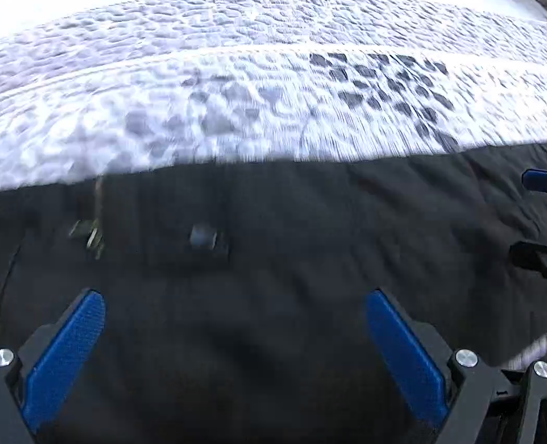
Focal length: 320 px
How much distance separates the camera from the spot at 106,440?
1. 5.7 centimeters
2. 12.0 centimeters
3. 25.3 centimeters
2
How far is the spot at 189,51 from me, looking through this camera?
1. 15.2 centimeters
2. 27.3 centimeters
2
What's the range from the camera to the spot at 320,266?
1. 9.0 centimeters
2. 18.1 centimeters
2
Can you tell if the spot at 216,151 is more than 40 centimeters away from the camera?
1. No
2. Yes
1
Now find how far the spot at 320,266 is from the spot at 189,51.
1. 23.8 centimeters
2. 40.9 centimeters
1
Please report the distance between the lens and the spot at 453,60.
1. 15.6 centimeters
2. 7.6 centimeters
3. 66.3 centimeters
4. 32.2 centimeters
4
